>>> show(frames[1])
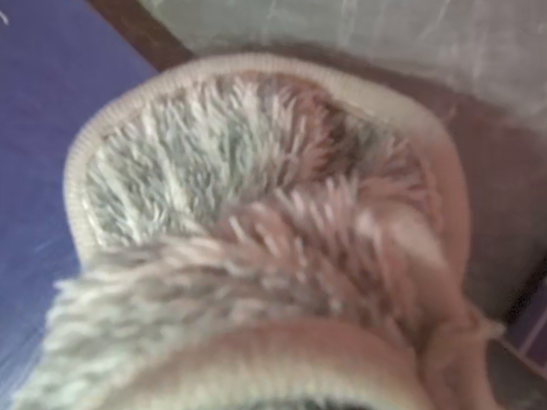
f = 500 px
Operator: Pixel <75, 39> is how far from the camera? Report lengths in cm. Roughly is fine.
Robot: Roughly 13 cm
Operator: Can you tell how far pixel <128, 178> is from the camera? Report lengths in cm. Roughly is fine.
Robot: Roughly 12 cm
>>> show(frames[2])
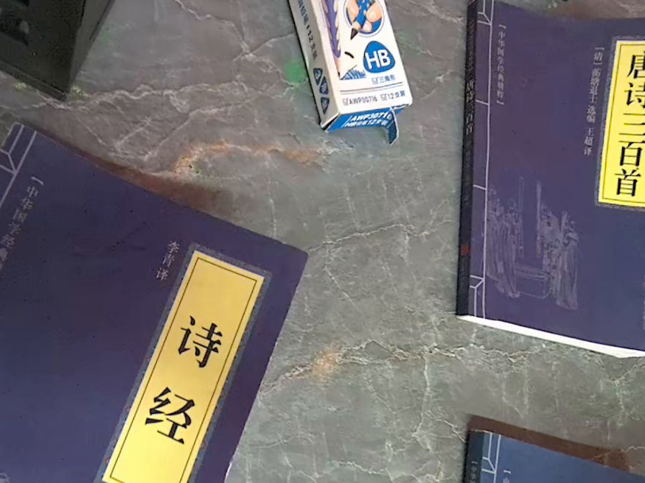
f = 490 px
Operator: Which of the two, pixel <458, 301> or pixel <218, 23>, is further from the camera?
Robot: Pixel <458, 301>
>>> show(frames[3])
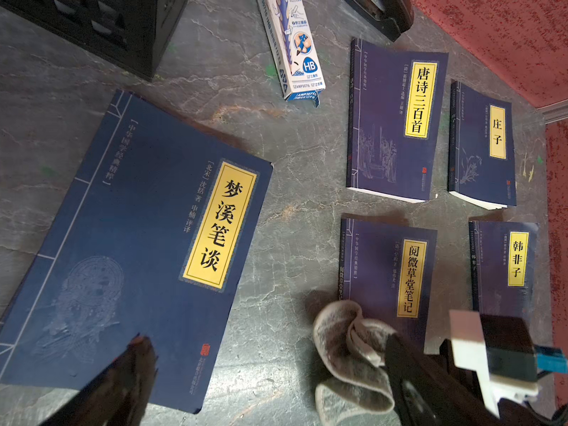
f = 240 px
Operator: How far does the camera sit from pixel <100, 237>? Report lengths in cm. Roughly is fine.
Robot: Roughly 16 cm
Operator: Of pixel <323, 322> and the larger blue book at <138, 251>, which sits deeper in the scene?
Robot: Pixel <323, 322>
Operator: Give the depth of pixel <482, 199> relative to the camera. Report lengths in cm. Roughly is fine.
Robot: Roughly 42 cm
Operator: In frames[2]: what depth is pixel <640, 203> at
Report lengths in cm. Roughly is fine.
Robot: Roughly 36 cm
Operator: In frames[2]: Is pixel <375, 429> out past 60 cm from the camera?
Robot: No
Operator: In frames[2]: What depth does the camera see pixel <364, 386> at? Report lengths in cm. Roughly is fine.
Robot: Roughly 26 cm
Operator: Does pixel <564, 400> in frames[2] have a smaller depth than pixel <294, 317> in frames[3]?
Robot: No
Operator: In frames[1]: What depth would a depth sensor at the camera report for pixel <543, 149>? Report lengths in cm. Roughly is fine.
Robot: Roughly 12 cm
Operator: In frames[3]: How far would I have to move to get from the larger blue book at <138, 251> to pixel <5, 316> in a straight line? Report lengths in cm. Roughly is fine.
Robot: Roughly 8 cm
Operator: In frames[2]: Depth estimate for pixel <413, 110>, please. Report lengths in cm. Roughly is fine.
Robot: Roughly 32 cm
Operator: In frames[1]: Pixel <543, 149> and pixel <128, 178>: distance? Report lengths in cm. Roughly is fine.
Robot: Roughly 10 cm
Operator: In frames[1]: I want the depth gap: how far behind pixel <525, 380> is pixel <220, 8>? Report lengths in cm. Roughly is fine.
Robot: Roughly 2 cm
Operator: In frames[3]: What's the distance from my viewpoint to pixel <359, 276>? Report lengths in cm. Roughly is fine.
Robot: Roughly 29 cm
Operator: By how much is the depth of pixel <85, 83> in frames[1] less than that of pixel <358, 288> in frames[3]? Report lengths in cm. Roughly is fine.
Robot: 16 cm
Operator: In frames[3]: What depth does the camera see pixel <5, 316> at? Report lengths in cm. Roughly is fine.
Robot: Roughly 13 cm
